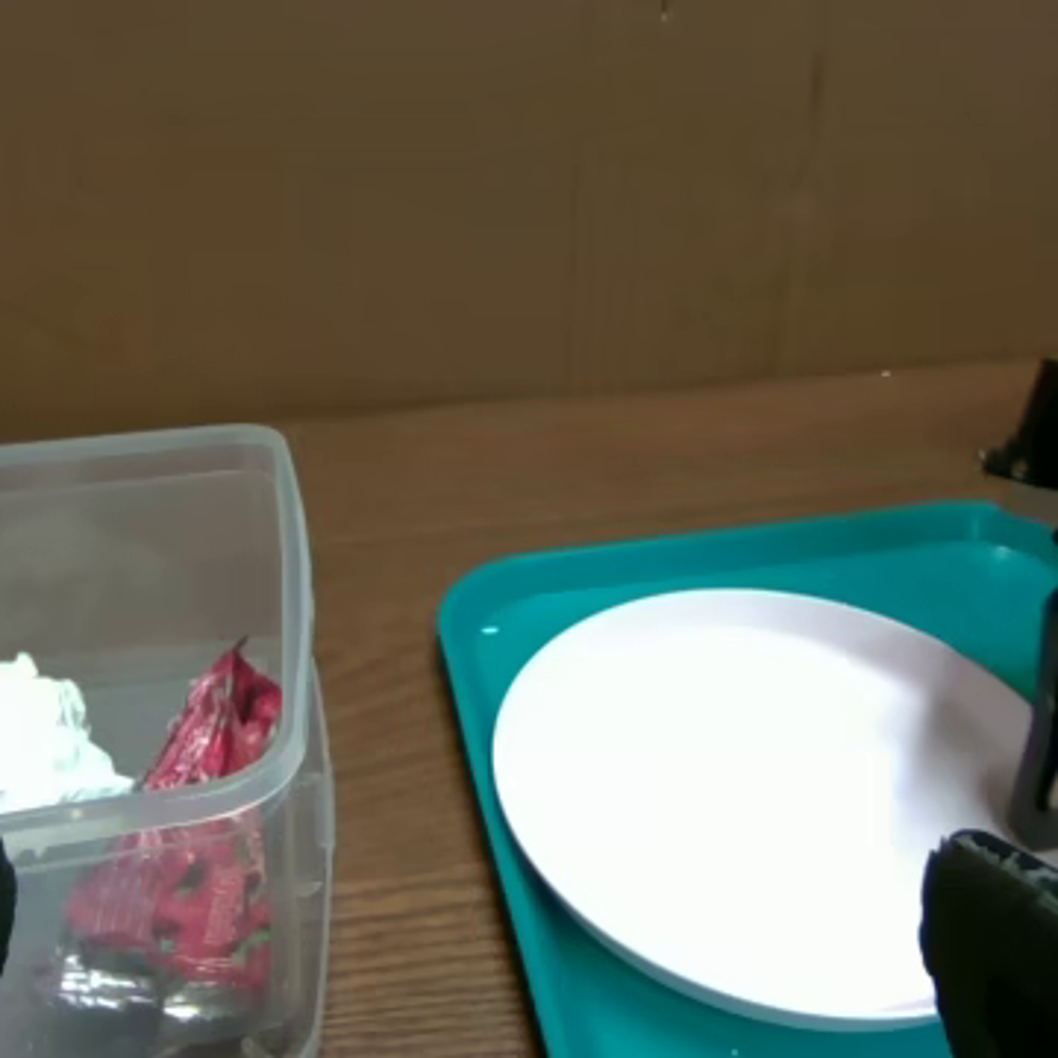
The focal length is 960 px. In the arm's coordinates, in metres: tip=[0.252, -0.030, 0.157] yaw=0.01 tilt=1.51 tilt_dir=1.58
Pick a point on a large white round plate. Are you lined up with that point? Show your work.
Large white round plate: pixel (753, 739)
Where the gripper would land, going straight down: below the picture
Gap right in the picture ≈ 0.098 m
Gap up in the picture ≈ 0.193 m
Picture right, in the arm's axes = (cos(yaw), sin(yaw)) = (cos(0.01), sin(0.01)) = (1.000, 0.010)
Picture up, in the arm's axes = (-sin(yaw), cos(yaw)) = (-0.010, 1.000)
Move = gap right · picture right + gap up · picture up = 0.098 · (1.000, 0.010) + 0.193 · (-0.010, 1.000) = (0.096, 0.194) m
New position = tip + move = (0.252, -0.030) + (0.096, 0.194) = (0.348, 0.164) m
Distance to move = √(0.096² + 0.194²) = 0.216 m
Lined up (within 0.02 m)? 0.216 ≥ 0.02, so no
